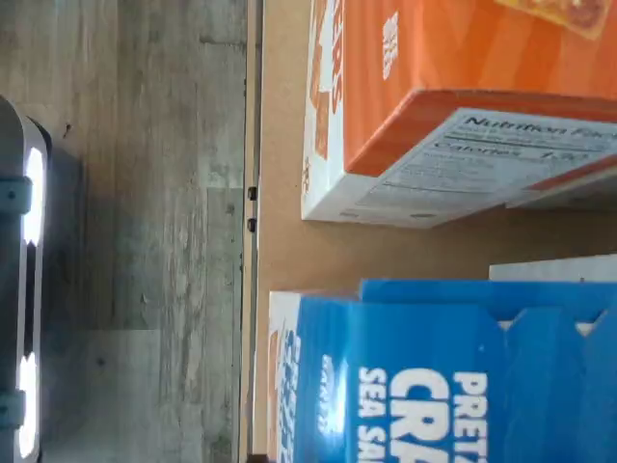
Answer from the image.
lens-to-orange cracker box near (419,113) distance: 13 centimeters
